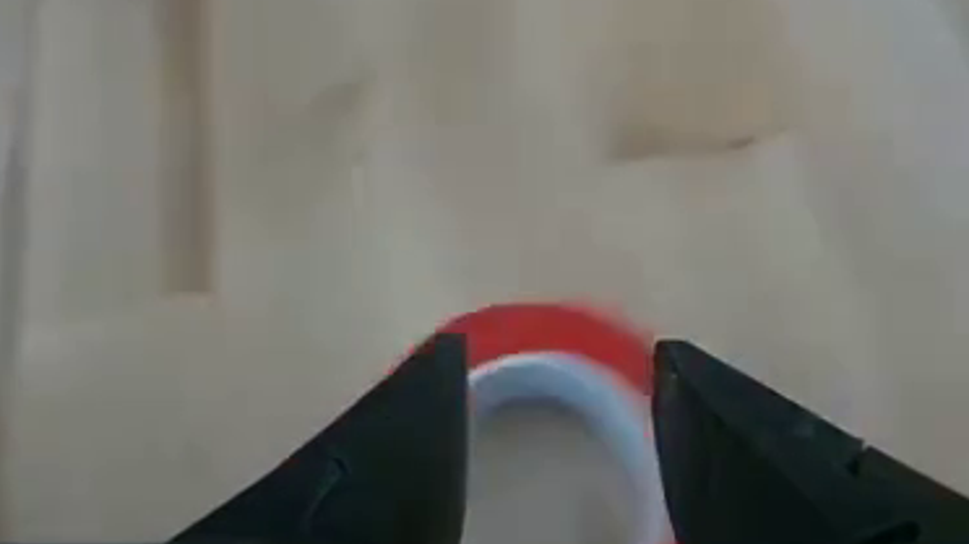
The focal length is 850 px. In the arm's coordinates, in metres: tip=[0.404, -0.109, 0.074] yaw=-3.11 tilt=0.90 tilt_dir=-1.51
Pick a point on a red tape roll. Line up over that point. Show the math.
Red tape roll: at (540, 467)
Where the gripper would land: (548, 498)
Error right in the picture ~ -0.002 m
Error up in the picture ~ 0.006 m
Picture right, in the arm's axes = (cos(yaw), sin(yaw)) = (cos(-3.11), sin(-3.11)) = (-1.000, -0.032)
Picture up, in the arm's axes = (-sin(yaw), cos(yaw)) = (0.032, -1.000)
Move = error right * picture right + error up * picture up = -0.002 * (-1.000, -0.032) + 0.006 * (0.032, -1.000) = (0.002, -0.006) m
New position = tip + move = (0.404, -0.109) + (0.002, -0.006) = (0.406, -0.115) m
Length of the move = sqrt(0.002**2 + (-0.006)**2) = 0.006 m
Lined up to begin with (within 0.02 m)? 0.006 < 0.02, so yes
